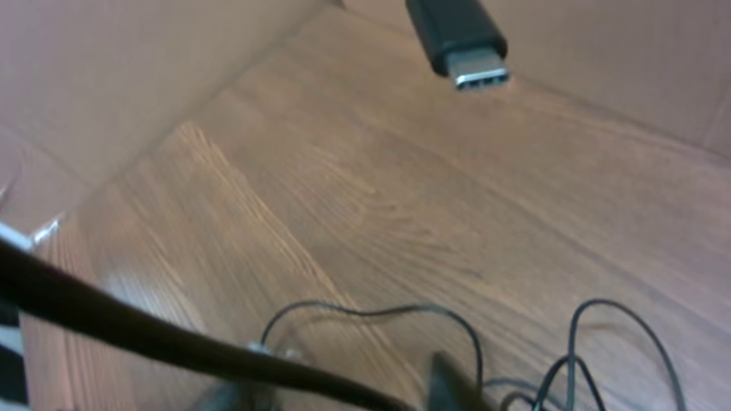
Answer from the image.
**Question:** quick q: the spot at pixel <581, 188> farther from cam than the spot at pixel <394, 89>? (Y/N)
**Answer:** N

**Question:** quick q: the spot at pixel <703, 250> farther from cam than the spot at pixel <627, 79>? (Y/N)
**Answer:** N

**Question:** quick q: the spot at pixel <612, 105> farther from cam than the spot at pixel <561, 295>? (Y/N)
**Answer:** Y

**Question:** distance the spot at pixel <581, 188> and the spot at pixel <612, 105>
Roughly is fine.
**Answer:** Between the spot at pixel <581, 188> and the spot at pixel <612, 105>, the distance is 118 mm.

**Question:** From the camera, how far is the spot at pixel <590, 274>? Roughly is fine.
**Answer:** In camera coordinates, the spot at pixel <590, 274> has a depth of 425 mm.

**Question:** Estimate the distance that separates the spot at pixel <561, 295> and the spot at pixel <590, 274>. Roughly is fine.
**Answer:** A straight line from the spot at pixel <561, 295> to the spot at pixel <590, 274> would be 36 mm long.

